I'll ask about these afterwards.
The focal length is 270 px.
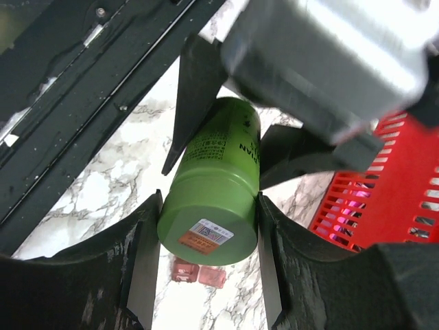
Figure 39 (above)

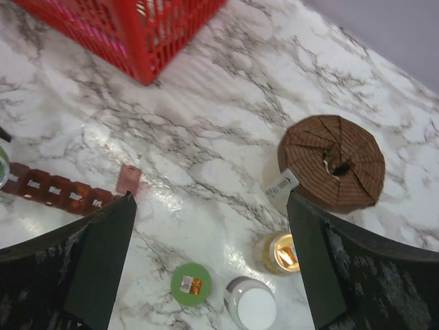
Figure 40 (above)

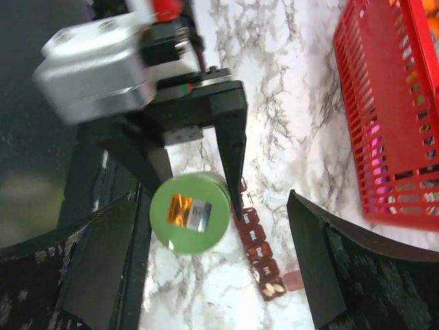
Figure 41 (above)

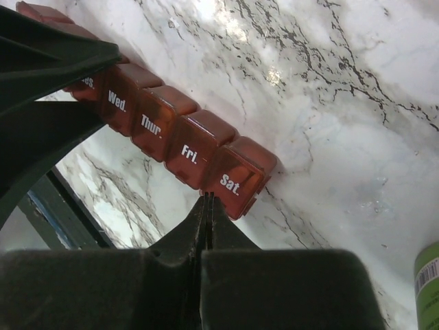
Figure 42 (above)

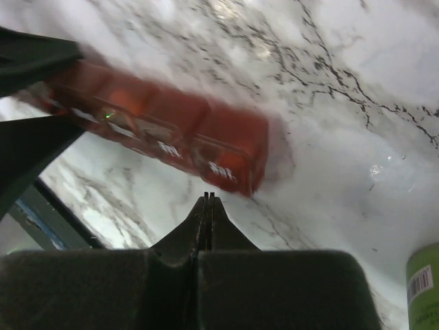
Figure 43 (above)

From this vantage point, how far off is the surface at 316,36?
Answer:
3.9 inches
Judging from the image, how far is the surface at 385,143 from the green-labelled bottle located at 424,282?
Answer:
2.3 inches
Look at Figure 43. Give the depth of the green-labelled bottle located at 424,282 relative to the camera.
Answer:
4.2 inches
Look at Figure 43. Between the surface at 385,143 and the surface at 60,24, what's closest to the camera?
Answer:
the surface at 385,143
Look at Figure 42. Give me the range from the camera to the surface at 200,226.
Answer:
3.9 inches
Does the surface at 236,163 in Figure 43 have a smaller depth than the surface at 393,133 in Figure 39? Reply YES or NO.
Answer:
YES
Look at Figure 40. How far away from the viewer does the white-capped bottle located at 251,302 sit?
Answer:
10.2 inches
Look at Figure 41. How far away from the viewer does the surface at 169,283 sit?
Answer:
17.1 inches
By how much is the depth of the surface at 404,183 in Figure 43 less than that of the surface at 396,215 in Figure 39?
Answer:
8.7 inches
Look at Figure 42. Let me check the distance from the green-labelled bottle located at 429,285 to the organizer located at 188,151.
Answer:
4.9 inches
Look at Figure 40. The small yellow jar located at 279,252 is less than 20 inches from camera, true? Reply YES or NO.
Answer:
YES
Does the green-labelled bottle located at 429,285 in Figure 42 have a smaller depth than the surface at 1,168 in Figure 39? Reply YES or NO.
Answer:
YES
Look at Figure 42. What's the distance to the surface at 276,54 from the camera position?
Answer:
5.1 inches
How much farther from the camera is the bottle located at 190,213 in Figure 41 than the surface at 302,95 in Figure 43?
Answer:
2.0 inches
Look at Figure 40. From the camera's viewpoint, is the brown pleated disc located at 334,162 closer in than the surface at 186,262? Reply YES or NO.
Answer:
YES
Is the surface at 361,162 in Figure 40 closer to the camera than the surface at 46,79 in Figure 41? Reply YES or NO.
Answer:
NO
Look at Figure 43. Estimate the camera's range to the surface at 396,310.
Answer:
5.6 inches
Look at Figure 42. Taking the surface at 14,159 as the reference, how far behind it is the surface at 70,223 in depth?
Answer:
7.1 inches
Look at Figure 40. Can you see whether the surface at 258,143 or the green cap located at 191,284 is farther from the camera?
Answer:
the surface at 258,143
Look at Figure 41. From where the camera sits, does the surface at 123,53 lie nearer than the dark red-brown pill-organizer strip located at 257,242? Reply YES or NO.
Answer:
YES
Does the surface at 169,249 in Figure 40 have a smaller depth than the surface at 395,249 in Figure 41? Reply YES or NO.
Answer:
NO
